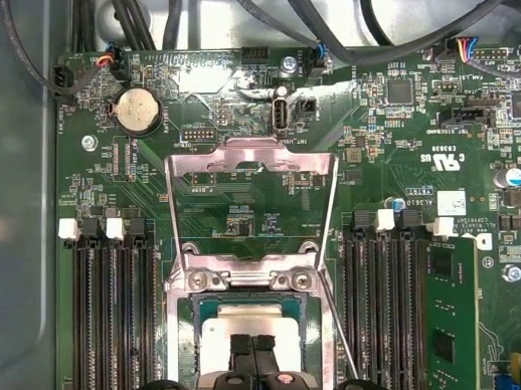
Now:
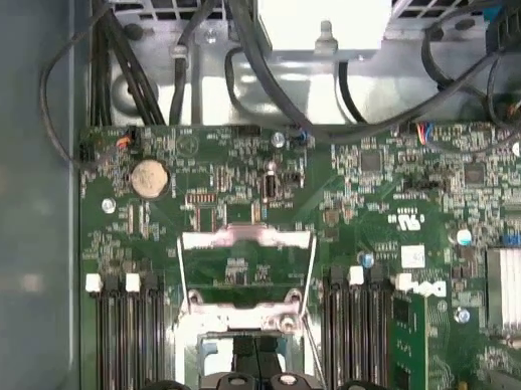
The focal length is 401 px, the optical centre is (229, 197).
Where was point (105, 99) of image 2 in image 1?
[88, 26]
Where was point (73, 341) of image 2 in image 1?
[47, 301]
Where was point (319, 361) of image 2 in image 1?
[341, 326]
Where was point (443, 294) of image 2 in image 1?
[488, 247]
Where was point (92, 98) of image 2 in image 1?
[73, 25]
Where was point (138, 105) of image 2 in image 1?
[126, 31]
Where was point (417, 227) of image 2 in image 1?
[456, 168]
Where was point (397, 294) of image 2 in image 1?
[436, 242]
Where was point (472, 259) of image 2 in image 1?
out of view
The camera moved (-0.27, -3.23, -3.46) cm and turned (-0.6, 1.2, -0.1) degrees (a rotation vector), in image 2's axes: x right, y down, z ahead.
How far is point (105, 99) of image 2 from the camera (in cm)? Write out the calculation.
In image 1: (88, 26)
Lens distortion: small
With the camera's turn undone = (88, 26) rotated by (0.6, -1.2, 0.1) degrees = (78, 19)
Shift in y = 19 - 99 = -80 px
Pixels from centre = 19 - 197 = -178 px
Depth = (focal length * move down - pixels from centre * move ahead) / shift = (401 * (-3.23) - (-178) * (-3.46)) / (-80) = (-1295.23 - 615.88) / (-80) = -1911.11 / (-80) = 23.9 cm
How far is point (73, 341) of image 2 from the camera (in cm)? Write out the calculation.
In image 1: (47, 301)
Lens distortion: small
With the camera's turn undone = (47, 301) rotated by (0.6, -1.2, 0.1) degrees = (37, 297)
Shift in y = 297 - 341 = -44 px
Pixels from centre = 297 - 197 = 100 px
Depth = (focal length * move down - pixels from centre * move ahead) / shift = (401 * (-3.23) - 100 * (-3.46)) / (-44) = (-1295.23 - (-346)) / (-44) = -949.23 / (-44) = 21.6 cm
